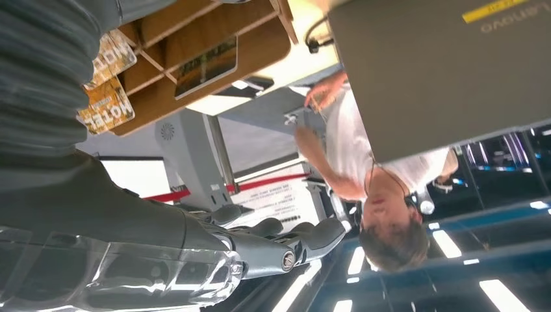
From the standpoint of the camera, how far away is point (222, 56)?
0.691ft

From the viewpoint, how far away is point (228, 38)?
0.205 meters

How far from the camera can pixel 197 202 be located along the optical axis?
53.72 inches

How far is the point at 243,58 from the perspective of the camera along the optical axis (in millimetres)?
235

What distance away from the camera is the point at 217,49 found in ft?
0.708
